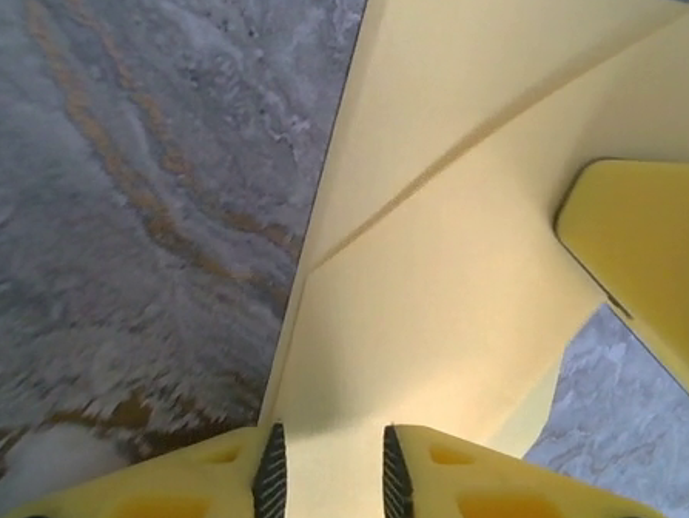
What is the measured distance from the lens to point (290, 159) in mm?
82

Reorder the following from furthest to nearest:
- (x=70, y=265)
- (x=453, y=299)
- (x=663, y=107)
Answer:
(x=663, y=107) → (x=453, y=299) → (x=70, y=265)

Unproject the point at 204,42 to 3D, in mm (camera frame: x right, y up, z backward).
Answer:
(-16, 25, -68)

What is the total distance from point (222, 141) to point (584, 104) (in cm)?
8.5

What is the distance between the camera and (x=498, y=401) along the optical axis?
14.6cm

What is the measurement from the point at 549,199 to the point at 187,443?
86mm

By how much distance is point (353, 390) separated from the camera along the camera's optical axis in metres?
0.107

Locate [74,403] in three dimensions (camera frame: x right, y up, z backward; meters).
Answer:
(-0.033, -0.017, -0.072)

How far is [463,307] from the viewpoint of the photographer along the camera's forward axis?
12.2 cm

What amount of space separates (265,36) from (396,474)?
0.200 feet

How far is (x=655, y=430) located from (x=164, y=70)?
245 mm

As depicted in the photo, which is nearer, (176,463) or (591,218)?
(176,463)

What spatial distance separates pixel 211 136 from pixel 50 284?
0.025 metres

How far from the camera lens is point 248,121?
0.249ft

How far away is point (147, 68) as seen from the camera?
0.214 ft

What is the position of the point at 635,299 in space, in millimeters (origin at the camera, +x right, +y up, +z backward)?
(47, -7, -99)

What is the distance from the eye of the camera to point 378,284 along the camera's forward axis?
10.3 centimetres

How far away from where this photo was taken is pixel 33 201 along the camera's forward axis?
0.202 ft

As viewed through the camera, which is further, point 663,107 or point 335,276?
point 663,107

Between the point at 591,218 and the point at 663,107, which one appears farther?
the point at 663,107

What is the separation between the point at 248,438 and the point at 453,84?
0.210 feet

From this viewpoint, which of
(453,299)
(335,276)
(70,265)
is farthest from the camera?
(453,299)

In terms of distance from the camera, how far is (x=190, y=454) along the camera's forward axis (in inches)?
3.15
